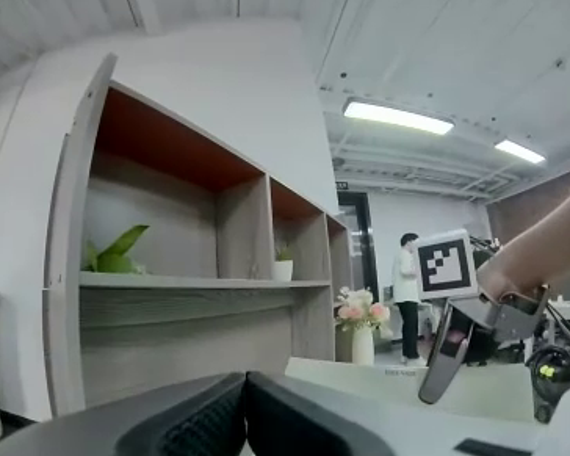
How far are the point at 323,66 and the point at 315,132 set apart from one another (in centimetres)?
125.4

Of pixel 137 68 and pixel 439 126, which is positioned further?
pixel 439 126

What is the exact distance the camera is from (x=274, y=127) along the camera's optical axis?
44.55 inches

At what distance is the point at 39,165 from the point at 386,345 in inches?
177.25

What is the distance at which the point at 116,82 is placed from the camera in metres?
0.207

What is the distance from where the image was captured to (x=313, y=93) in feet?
4.169

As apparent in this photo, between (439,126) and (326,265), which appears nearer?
(326,265)

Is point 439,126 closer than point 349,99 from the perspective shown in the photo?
No

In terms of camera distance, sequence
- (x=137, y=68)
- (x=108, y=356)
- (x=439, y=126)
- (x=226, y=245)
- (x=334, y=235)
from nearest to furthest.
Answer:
1. (x=108, y=356)
2. (x=226, y=245)
3. (x=334, y=235)
4. (x=137, y=68)
5. (x=439, y=126)

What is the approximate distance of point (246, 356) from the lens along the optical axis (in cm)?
49.1

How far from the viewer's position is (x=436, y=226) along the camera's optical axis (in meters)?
4.306

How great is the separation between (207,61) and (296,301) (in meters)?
1.372

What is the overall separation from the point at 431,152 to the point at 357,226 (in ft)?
5.405

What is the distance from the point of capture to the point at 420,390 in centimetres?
21.9

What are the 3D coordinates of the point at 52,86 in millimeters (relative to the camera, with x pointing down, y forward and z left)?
(-999, 991, 1433)

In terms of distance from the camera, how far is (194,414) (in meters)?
0.058

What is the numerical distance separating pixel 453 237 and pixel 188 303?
0.391 metres

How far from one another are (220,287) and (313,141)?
40.14 inches

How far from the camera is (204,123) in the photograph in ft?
3.501

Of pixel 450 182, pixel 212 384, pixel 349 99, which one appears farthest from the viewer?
pixel 450 182

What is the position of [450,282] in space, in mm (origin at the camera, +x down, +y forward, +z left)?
(52, 228, -176)

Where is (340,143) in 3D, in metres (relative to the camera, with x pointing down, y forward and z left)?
(-1.021, 2.857, -0.681)

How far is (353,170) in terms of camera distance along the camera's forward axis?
12.776 feet
